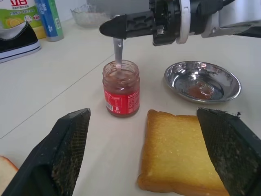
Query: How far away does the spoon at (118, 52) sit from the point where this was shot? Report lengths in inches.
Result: 9.2
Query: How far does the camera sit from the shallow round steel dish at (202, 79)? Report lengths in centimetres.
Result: 33.1
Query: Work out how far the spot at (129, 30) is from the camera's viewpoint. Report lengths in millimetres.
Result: 203
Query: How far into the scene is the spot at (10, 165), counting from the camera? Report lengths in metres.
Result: 0.188
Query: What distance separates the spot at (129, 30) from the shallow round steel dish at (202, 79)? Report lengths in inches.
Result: 8.0
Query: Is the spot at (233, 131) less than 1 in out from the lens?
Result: no
